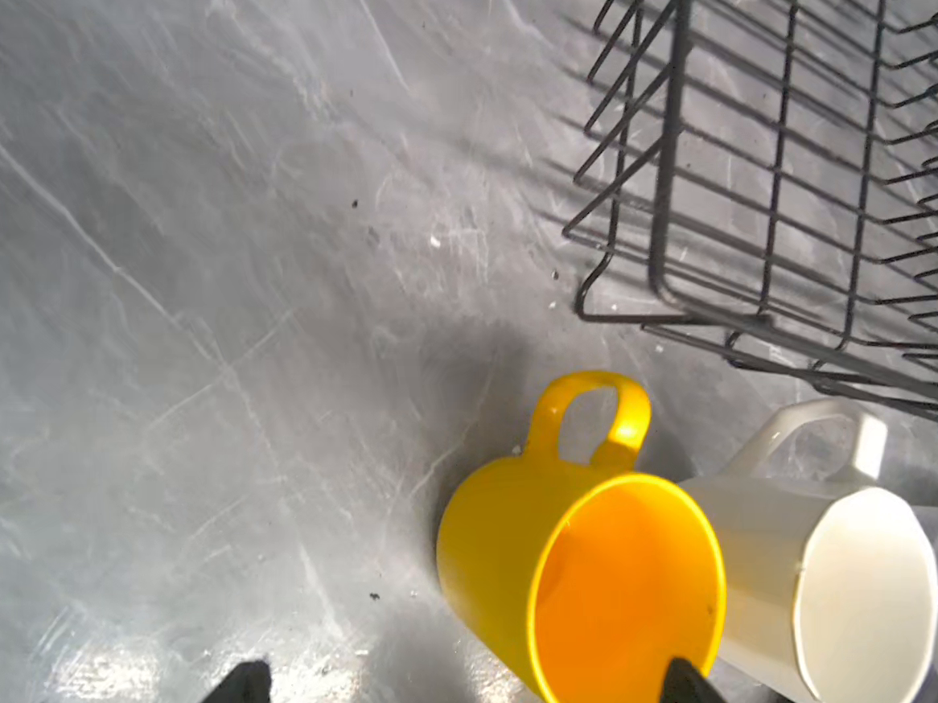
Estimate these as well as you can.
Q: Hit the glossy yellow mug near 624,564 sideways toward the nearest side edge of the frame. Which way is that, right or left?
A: right
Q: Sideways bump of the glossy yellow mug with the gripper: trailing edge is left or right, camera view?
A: left
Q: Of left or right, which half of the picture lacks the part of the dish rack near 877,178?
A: left
